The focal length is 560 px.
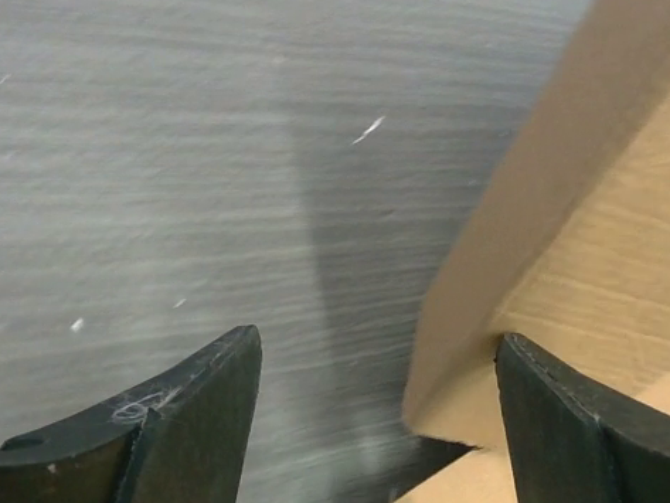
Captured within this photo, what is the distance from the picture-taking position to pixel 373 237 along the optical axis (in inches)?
10.26

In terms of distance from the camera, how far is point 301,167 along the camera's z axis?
26.3 centimetres

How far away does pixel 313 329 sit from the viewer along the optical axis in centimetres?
23.6

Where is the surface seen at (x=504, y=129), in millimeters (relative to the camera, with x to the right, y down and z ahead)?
(97, -70, 313)

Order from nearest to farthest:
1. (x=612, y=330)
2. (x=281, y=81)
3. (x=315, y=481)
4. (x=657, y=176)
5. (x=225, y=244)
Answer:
(x=657, y=176)
(x=612, y=330)
(x=315, y=481)
(x=225, y=244)
(x=281, y=81)

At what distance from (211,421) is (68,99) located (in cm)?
18.4

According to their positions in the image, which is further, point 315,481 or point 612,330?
point 315,481

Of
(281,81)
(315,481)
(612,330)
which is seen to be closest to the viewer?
(612,330)

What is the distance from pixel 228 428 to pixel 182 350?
0.336ft

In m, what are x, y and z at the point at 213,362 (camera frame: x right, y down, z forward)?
(-0.025, 0.023, 0.117)

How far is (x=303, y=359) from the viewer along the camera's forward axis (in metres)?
0.230

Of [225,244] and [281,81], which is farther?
[281,81]

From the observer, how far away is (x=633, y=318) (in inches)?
5.65

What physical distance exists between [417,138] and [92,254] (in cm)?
16.4

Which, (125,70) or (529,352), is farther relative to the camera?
(125,70)

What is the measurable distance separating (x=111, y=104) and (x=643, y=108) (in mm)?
211

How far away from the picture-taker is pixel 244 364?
13.5 cm

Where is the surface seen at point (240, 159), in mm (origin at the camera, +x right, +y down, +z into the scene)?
(-42, -41, 255)

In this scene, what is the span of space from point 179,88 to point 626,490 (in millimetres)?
243

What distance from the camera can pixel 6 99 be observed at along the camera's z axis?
0.233 meters

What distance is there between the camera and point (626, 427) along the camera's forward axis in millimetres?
77

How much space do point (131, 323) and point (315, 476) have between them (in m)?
0.092

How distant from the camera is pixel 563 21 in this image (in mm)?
367
